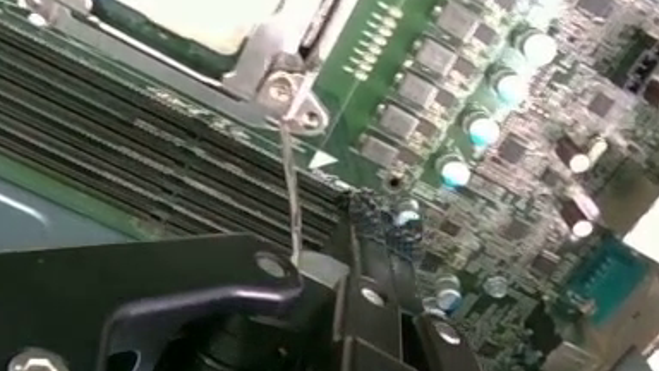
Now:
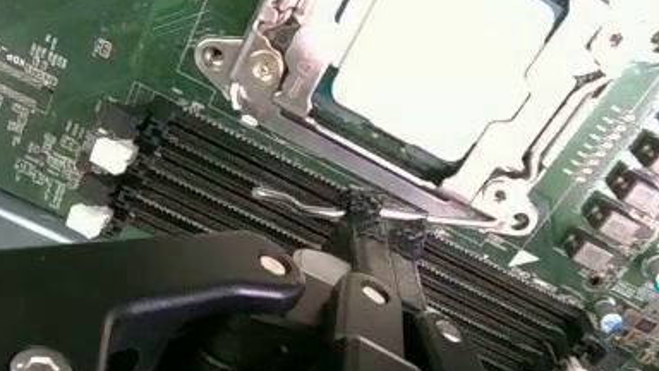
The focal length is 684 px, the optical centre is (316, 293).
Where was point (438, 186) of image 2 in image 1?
[222, 83]
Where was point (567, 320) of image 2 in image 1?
hidden
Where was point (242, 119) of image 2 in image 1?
[31, 18]
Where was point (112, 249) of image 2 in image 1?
on the gripper
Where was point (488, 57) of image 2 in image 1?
out of view
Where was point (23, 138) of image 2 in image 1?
out of view
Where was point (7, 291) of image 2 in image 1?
on the gripper
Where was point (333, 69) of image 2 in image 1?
out of view
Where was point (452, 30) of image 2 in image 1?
out of view
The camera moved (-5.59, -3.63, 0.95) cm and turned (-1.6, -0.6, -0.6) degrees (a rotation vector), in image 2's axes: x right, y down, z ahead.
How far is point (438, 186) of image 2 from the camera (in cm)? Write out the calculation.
In image 1: (222, 83)
Lens distortion: small
Corrected for the turn = (222, 83) rotated by (1.6, 0.6, 0.6) degrees = (231, 61)
Disparity in x = 231 − 438 = -207 px
Pixels from centre = 231 − 316 = -85 px
Depth = (focal length × move right − pixels from centre × move ahead) ÷ disparity = (684 × (-5.59) − (-85) × 0.95) ÷ (-207) = (-3823.56 − (-80.75)) ÷ (-207) = -3742.81 ÷ (-207) = 18.1 cm
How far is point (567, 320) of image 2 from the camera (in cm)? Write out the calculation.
In image 1: hidden, so can't triangulate
Depth ≈ 20.6 cm
